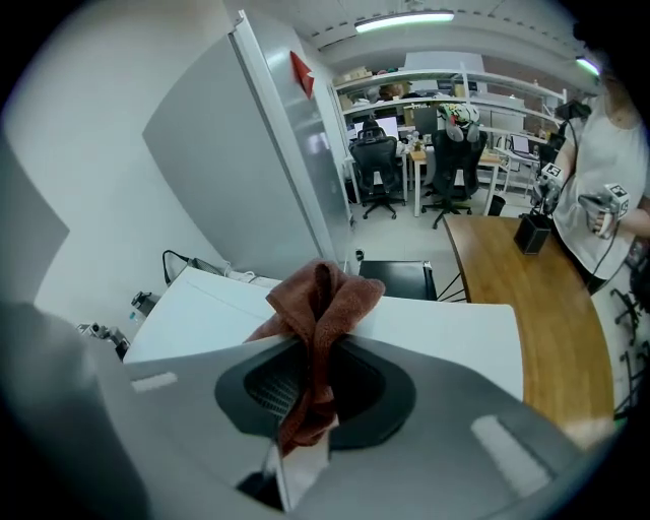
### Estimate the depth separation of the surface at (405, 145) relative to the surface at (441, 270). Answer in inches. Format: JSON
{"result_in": 20.9}

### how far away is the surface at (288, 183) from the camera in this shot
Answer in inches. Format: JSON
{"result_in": 15.2}

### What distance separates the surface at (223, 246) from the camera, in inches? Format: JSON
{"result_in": 24.4}

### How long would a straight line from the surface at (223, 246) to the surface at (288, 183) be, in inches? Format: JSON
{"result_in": 17.7}

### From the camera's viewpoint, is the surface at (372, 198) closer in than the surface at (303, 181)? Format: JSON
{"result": false}

